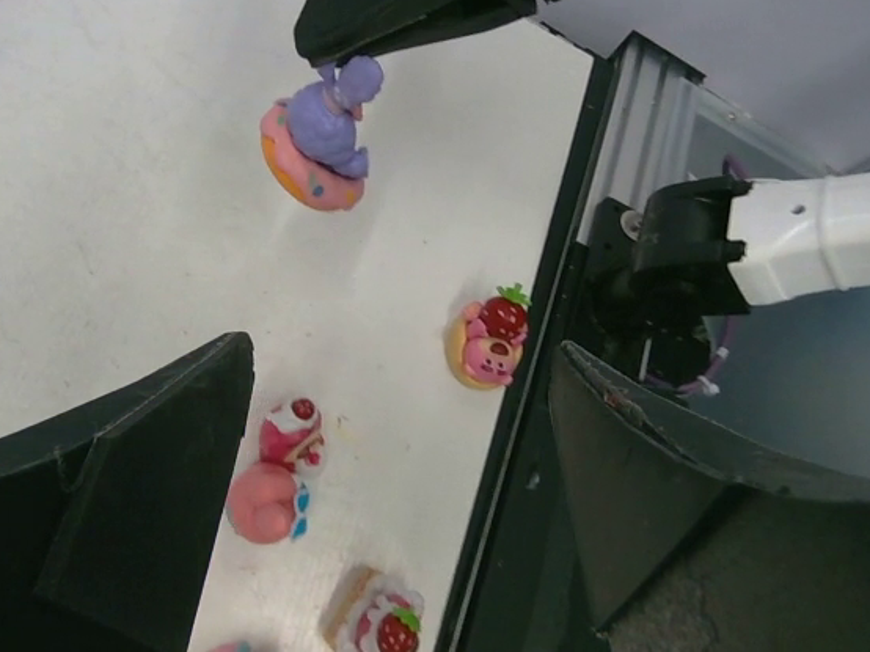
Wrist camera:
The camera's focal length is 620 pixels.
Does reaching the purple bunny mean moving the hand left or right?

left

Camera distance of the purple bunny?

~25.2 centimetres

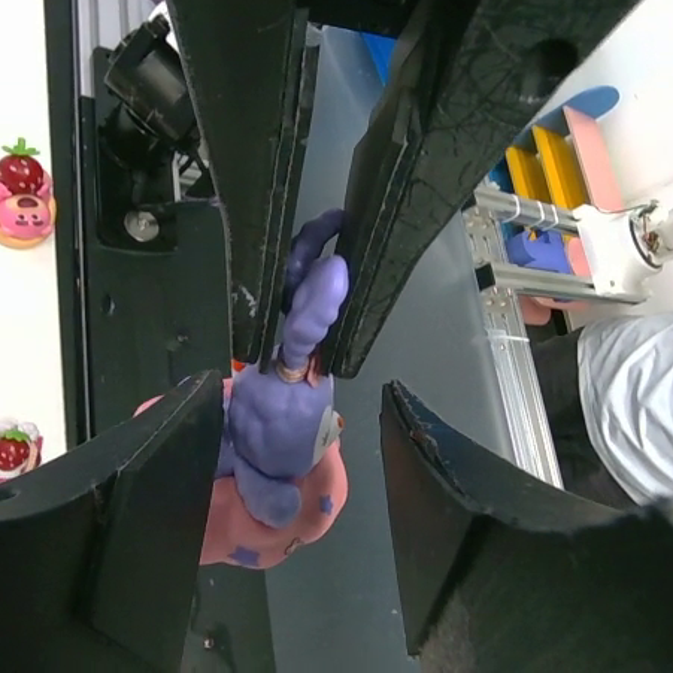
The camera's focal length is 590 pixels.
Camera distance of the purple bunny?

~13.3 centimetres

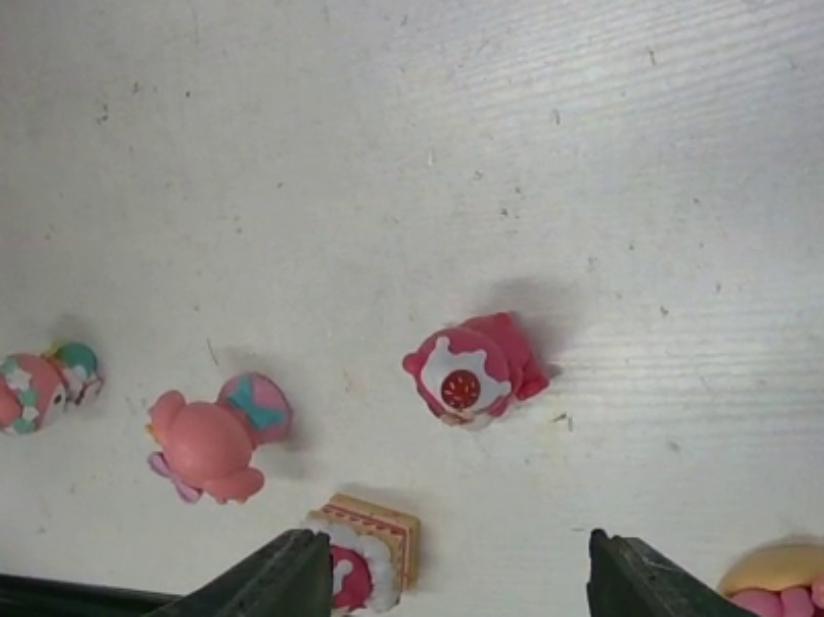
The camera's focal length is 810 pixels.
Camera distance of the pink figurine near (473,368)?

~27.6 centimetres

